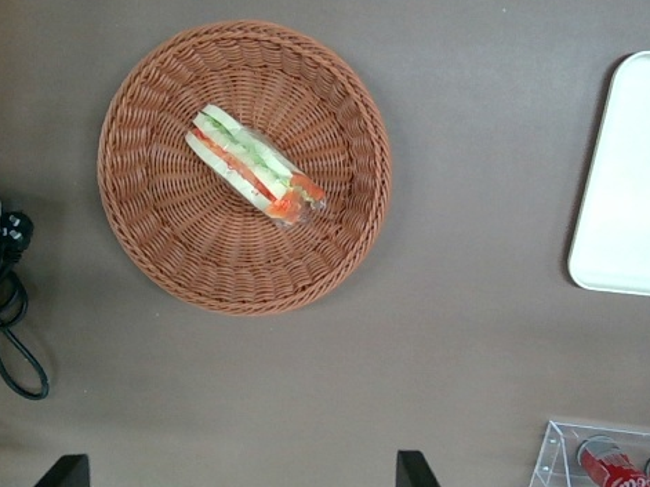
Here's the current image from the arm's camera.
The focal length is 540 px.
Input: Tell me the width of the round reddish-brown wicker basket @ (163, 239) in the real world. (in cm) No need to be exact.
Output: To fit around the round reddish-brown wicker basket @ (163, 239), the fingers should spread 30 centimeters.
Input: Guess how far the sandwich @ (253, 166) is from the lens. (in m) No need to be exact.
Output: The estimated depth of the sandwich @ (253, 166) from the camera is 0.51 meters.
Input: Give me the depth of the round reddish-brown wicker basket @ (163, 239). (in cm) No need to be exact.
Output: In this image, the depth of the round reddish-brown wicker basket @ (163, 239) is roughly 58 centimeters.
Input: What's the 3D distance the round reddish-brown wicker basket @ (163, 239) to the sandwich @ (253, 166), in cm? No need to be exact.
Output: A string stretched from the round reddish-brown wicker basket @ (163, 239) to the sandwich @ (253, 166) would measure 15 centimeters.
